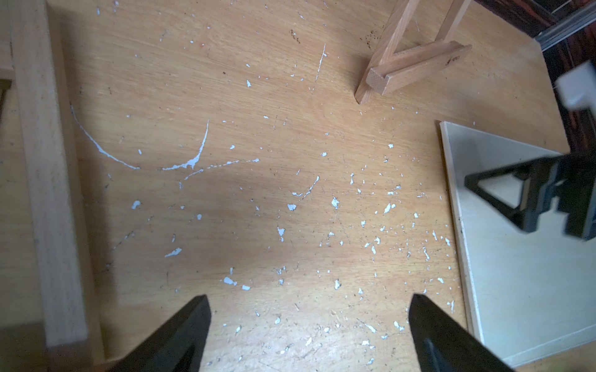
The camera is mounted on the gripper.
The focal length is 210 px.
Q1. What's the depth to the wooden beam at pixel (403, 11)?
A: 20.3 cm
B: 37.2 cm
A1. A

